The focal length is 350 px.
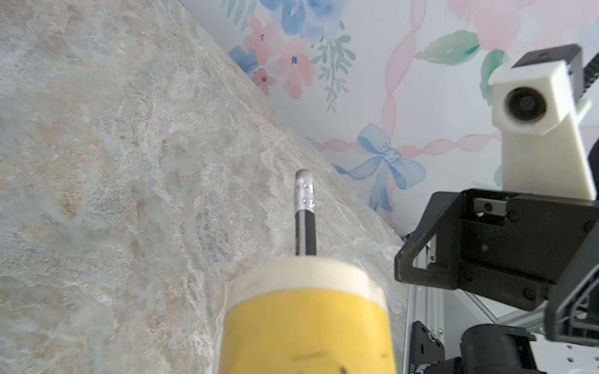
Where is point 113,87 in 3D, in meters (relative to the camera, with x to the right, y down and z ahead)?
(-0.209, -0.104, 0.403)

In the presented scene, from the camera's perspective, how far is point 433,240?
0.763 feet

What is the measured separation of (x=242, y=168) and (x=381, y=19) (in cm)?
31.0

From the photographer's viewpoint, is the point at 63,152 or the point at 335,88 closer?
the point at 63,152

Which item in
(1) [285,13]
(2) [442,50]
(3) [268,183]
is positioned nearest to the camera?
(3) [268,183]

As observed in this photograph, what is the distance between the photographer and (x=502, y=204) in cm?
22.5

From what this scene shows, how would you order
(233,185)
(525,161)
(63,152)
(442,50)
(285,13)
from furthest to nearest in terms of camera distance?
(285,13), (442,50), (233,185), (63,152), (525,161)

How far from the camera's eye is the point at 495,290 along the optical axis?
225 mm

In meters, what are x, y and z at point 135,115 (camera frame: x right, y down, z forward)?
(-0.184, -0.075, 0.402)

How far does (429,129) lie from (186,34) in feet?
1.385

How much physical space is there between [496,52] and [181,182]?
0.476 meters

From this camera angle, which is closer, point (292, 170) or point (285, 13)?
point (292, 170)

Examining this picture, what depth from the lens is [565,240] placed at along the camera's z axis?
0.638 ft

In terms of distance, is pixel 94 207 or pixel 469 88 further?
pixel 469 88

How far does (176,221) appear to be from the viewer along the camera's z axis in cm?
36.3

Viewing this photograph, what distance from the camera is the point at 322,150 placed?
0.692 m

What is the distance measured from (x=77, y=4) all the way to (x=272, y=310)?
49.7 cm

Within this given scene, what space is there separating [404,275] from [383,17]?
1.489 feet

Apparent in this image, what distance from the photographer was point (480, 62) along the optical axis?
528 millimetres

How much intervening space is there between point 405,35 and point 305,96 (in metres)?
0.196

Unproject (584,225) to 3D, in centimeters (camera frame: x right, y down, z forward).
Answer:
(15.7, 2.0, 18.6)

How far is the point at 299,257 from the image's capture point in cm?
9.0

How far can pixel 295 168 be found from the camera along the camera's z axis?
55.4 centimetres
